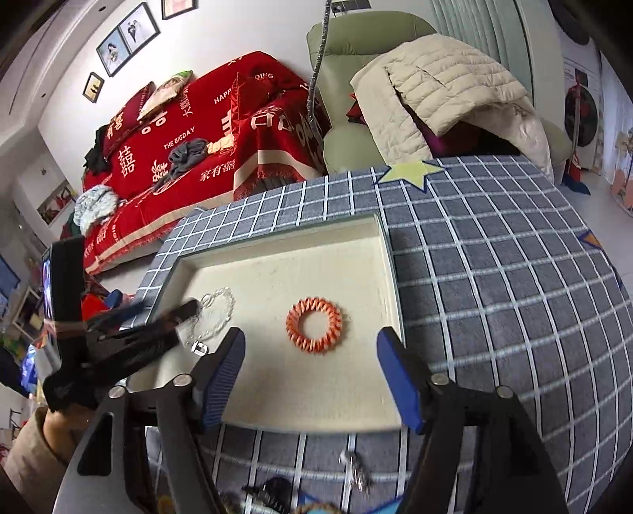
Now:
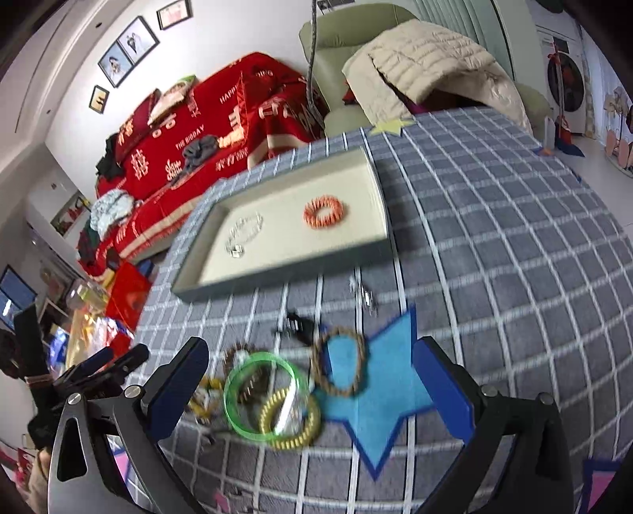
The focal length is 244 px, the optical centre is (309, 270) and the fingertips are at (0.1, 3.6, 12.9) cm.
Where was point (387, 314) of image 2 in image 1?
[380, 495]
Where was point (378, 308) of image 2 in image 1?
[370, 487]
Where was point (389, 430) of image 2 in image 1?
out of view
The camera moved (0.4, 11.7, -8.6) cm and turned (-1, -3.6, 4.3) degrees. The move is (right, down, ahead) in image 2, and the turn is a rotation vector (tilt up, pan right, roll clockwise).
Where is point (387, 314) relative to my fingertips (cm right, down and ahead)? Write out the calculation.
Same point in image 1: (380, 495)
Lens distortion: too large to triangulate
Estimated depth: about 19.5 cm
Right of the camera: about 6.5 cm
Down from the camera: about 3.8 cm
From the fingertips = (right, down, depth) - fingertips = (6.5, 3.8, 19.5) - (0.1, 3.6, 12.9) = (6.4, 0.2, 6.6) cm
Between the fingers? no
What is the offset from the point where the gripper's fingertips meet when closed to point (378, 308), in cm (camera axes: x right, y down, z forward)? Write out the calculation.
Same point in image 1: (370, 487)
Lens distortion: too large to triangulate
Estimated depth: about 20.3 cm
Right of the camera: about 5.9 cm
Down from the camera: about 3.3 cm
From the fingertips = (right, down, depth) - fingertips = (5.9, 3.3, 20.3) - (0.1, 3.6, 12.9) = (5.8, -0.3, 7.4) cm
Between the fingers? no
